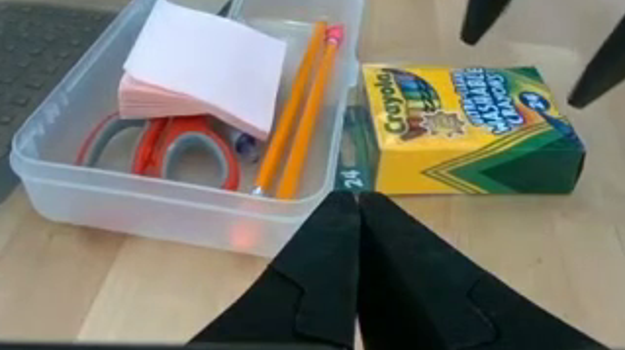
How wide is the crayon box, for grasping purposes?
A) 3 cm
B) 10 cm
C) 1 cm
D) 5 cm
B
